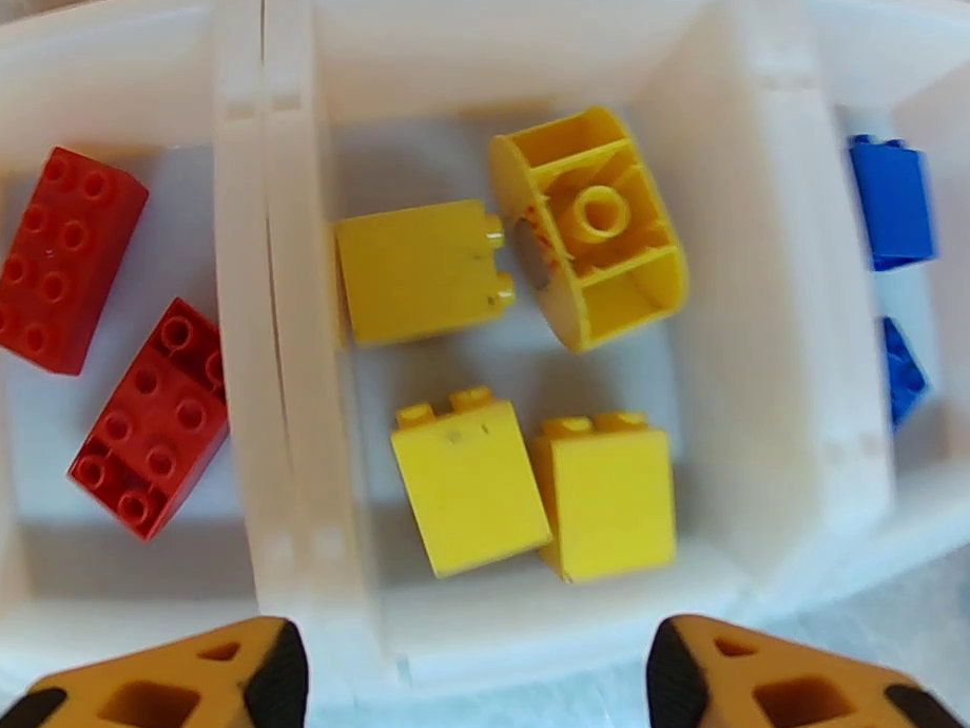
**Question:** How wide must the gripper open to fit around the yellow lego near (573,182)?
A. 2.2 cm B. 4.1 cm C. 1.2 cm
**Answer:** B. 4.1 cm

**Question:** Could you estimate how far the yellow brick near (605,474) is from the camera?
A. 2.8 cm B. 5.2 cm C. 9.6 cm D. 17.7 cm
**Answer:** D. 17.7 cm

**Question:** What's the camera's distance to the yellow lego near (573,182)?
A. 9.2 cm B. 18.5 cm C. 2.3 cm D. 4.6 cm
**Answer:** B. 18.5 cm

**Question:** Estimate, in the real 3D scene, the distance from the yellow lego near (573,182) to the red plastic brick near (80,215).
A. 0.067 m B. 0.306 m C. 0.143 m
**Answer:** C. 0.143 m

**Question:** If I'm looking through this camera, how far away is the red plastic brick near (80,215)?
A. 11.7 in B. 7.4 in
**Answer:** B. 7.4 in

